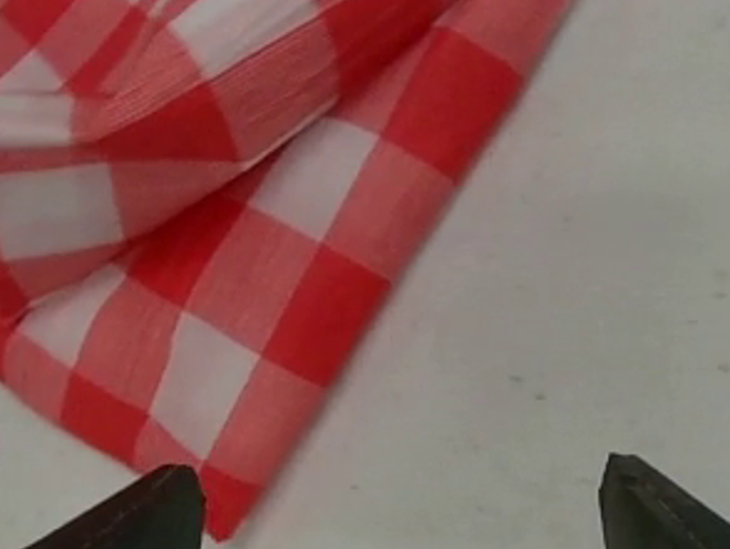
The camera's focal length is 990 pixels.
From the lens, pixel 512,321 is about 9.9 in away.
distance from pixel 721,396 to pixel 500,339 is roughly 2.3 in
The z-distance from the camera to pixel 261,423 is 10.1 in.
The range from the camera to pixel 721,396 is 8.6 in.
